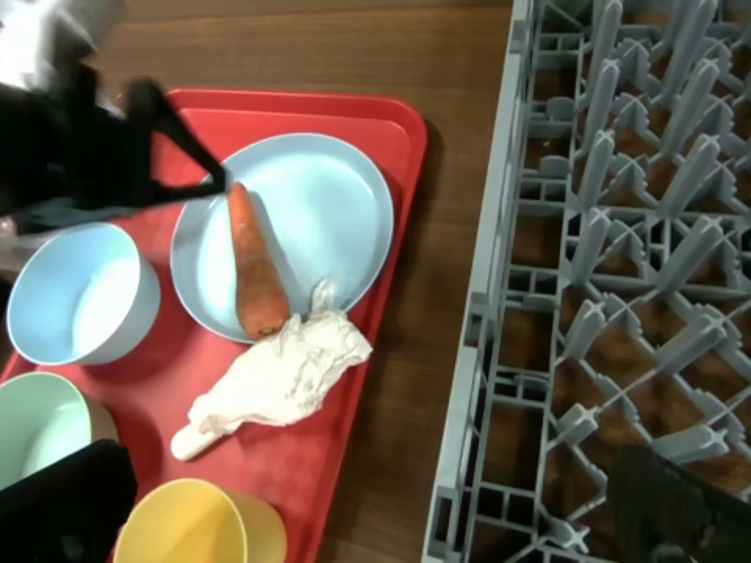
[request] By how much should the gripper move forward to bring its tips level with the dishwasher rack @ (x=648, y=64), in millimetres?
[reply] Around 331 millimetres forward.
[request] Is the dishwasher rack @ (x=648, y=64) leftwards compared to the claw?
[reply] no
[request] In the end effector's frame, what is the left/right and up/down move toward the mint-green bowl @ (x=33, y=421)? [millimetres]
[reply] You'd move 257 millimetres to the left and 187 millimetres down.
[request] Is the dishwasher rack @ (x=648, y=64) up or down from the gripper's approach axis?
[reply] In gripper coordinates, the vertical direction toward the dishwasher rack @ (x=648, y=64) is up.
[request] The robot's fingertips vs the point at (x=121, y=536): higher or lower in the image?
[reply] The robot's fingertips are higher in the image.
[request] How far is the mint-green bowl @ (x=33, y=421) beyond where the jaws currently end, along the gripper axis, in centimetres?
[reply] Approximately 23.2 centimetres.
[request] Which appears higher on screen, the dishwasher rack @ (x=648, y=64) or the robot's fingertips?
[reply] In the picture, the dishwasher rack @ (x=648, y=64) appears higher than the robot's fingertips.
